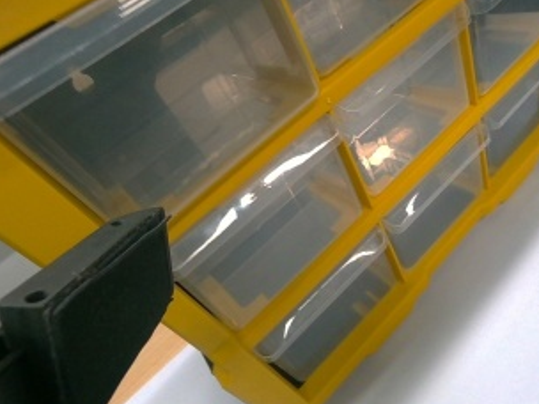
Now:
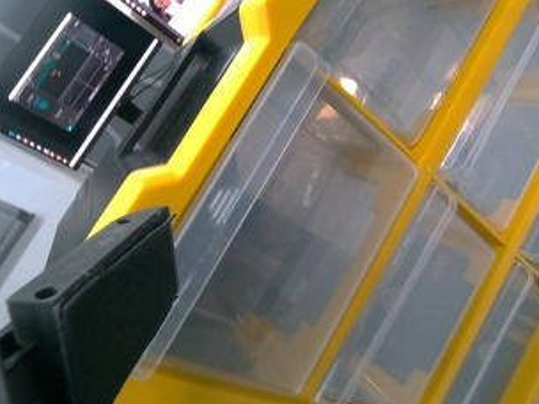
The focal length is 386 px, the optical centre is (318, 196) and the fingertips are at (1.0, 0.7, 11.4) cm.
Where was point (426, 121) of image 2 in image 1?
[339, 61]
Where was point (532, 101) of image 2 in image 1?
[431, 110]
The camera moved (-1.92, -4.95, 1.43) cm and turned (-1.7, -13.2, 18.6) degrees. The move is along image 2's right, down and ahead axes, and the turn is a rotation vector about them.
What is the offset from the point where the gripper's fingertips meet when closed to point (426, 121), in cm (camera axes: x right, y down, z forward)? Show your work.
In image 1: (339, 61)
Lens distortion: small
Without the rotation = (339, 61) rotated by (1.7, 13.2, -18.6) degrees = (381, 30)
Parallax in y = 30 - 121 = -91 px
Pixels from centre = 30 - 196 = -166 px
Depth = (focal length · move down - pixels from centre · move ahead) / parallax = (386 · (-4.95) - (-166) · 1.43) / (-91) = (-1910.7 - (-237.38)) / (-91) = -1673.32 / (-91) = 18.4 cm
Right of the camera = (x - centre x) · depth / focal length = (426 - 318) · 18.4 / 386 = 5.1 cm
Down from the camera = (y - centre y) · depth / focal length = (121 - 196) · 18.4 / 386 = -3.6 cm
From the fingertips = (right, down, depth) - fingertips = (5.1, -3.6, 18.4) - (1.0, 0.7, 11.4) = (4.1, -4.3, 7.0) cm
Between the fingers? no
